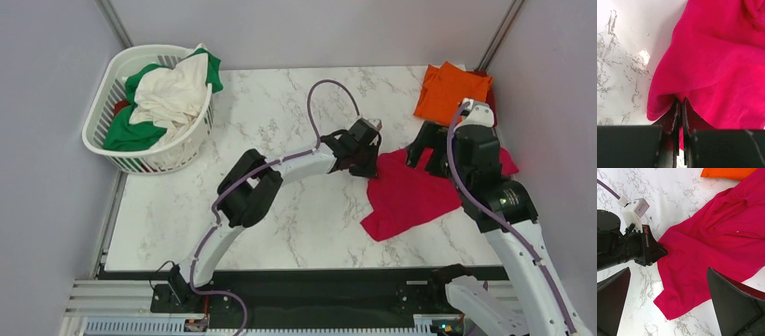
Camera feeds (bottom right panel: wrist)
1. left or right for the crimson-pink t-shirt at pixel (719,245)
Right
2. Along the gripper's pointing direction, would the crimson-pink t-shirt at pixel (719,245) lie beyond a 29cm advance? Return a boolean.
False
